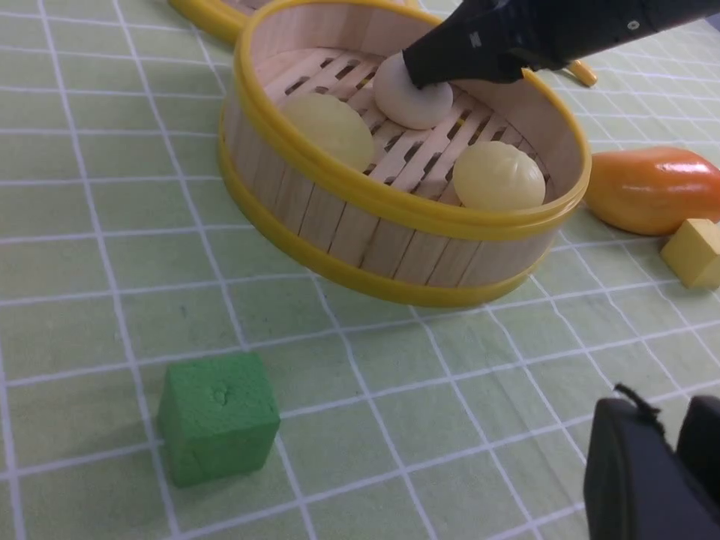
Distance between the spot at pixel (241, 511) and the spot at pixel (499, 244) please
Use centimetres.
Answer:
About 17.8 cm
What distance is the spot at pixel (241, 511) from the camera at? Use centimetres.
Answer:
About 26.1 cm
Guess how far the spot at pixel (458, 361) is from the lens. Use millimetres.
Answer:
About 346 mm
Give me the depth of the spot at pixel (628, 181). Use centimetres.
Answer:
About 44.9 cm
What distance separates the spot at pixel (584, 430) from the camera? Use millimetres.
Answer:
About 339 mm
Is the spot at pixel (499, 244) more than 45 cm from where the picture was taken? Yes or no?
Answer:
No
